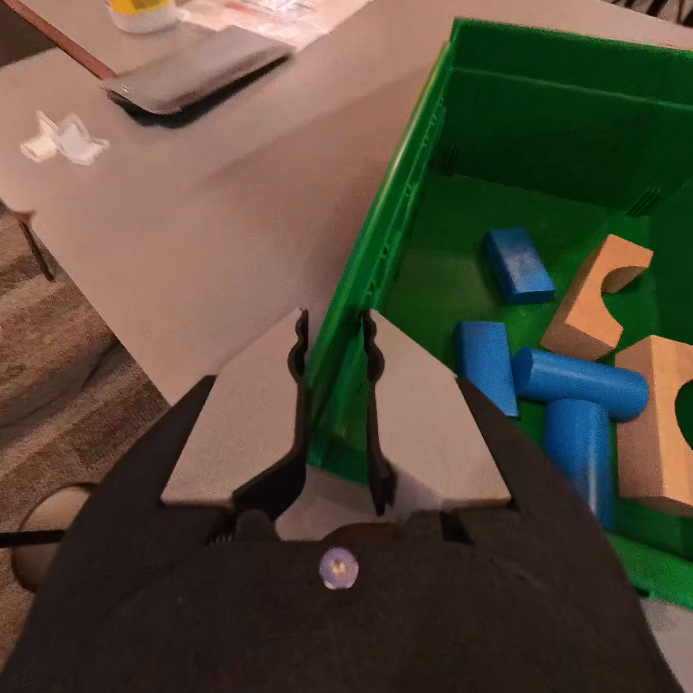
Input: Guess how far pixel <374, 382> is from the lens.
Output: Looks like 4.2 inches.
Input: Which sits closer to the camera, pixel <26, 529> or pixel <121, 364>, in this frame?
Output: Pixel <26, 529>, it seems.
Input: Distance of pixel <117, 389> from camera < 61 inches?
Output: Yep
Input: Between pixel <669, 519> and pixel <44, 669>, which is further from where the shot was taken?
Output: Pixel <669, 519>, by depth.
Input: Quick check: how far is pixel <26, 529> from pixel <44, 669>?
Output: It's about 45.4 inches.
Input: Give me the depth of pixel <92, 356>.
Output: The camera is 40.8 inches from pixel <92, 356>.
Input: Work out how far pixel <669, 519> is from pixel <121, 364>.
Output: 48.6 inches
